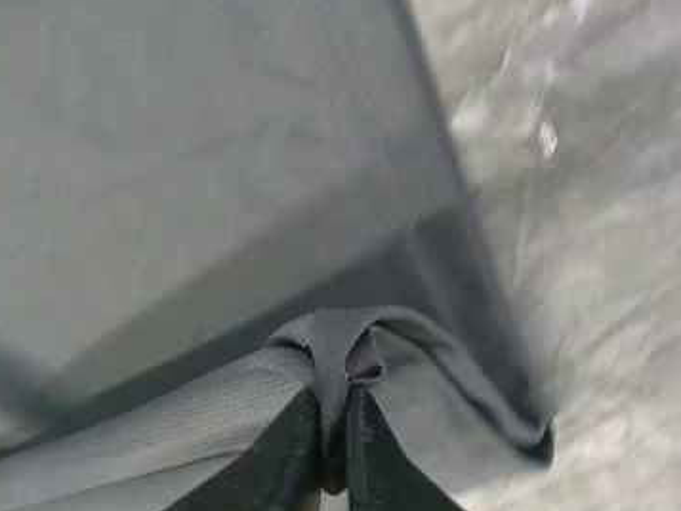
camera depth of point [405, 130] = 183 mm
camera depth of point [575, 126] = 179 mm
camera depth of point [561, 18] = 171 mm
sensor-to-point [617, 462] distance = 214 mm
point-to-point distance point [315, 311]–point [617, 462] = 100 mm
